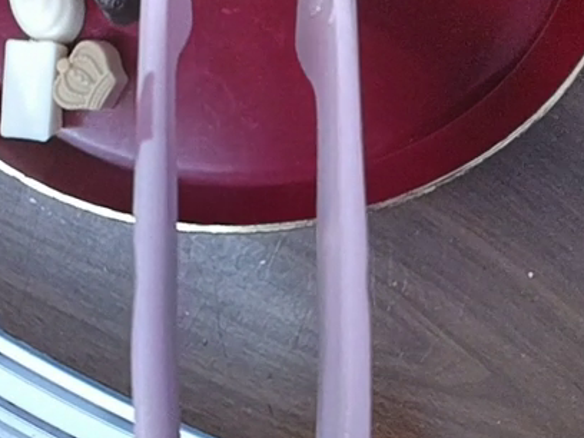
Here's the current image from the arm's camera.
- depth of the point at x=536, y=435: 8.6 in.
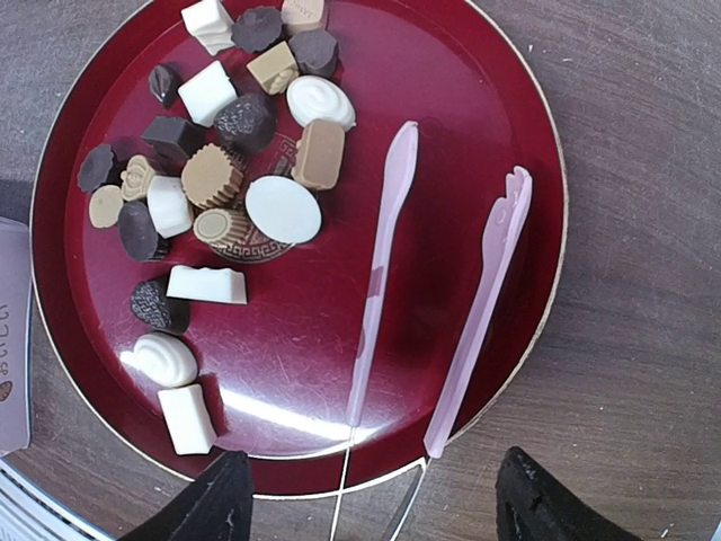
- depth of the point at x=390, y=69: 7.3 in.
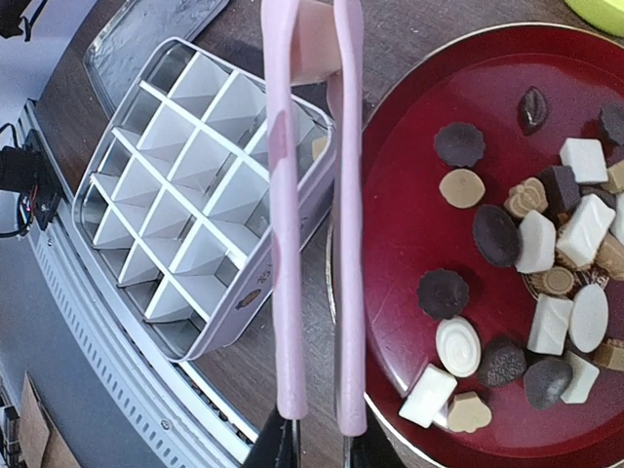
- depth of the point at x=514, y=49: 6.8 in.
